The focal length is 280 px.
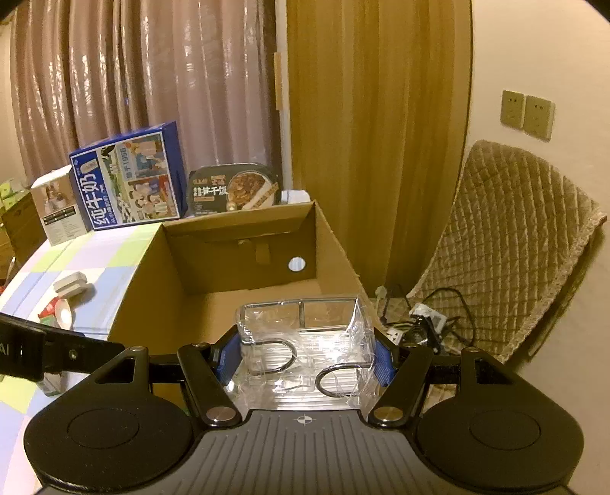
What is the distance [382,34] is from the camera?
1.659 ft

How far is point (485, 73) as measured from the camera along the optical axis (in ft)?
1.674

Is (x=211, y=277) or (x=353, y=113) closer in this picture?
(x=211, y=277)

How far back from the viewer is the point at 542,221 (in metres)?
0.397

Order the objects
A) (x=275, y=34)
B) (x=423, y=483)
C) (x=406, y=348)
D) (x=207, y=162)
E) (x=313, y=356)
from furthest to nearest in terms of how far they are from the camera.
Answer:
(x=207, y=162)
(x=275, y=34)
(x=313, y=356)
(x=406, y=348)
(x=423, y=483)

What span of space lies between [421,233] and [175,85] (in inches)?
55.02

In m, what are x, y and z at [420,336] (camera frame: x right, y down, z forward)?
(0.288, 0.182, 0.655)

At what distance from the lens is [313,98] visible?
59.8 centimetres

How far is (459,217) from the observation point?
670mm

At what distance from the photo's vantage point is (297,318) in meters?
0.142

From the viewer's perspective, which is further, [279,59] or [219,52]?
[219,52]

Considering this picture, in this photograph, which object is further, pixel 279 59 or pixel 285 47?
pixel 279 59

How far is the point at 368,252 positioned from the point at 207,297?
58.7 centimetres

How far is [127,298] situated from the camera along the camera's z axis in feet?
0.756

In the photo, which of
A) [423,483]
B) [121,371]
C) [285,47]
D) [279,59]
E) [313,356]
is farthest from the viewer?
[279,59]

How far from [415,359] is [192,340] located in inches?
13.04

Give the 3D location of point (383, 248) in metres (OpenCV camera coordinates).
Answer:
(0.249, -0.046, 0.877)

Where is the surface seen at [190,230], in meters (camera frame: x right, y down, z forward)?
(-0.150, -0.043, 0.355)

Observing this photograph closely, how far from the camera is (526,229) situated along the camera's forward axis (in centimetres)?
44.3

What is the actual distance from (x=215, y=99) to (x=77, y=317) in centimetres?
127.7

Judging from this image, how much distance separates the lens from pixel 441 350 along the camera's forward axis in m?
0.632

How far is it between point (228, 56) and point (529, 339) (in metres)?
1.615

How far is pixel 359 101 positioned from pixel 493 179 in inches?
14.60
